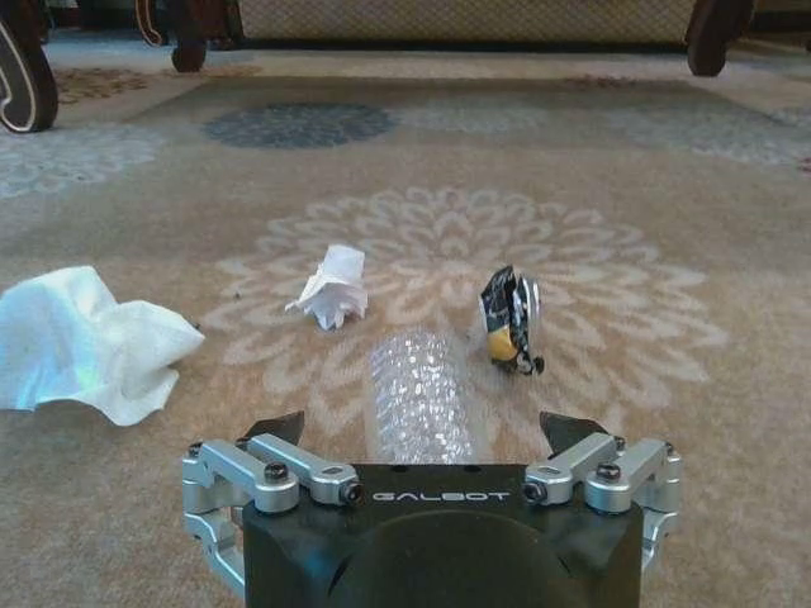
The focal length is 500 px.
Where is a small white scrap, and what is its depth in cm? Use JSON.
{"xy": [331, 288], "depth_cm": 38.3}
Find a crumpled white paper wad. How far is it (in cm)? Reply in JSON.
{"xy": [83, 343], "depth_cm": 30.2}
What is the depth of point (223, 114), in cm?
102.5
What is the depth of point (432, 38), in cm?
186.9
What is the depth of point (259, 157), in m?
0.779
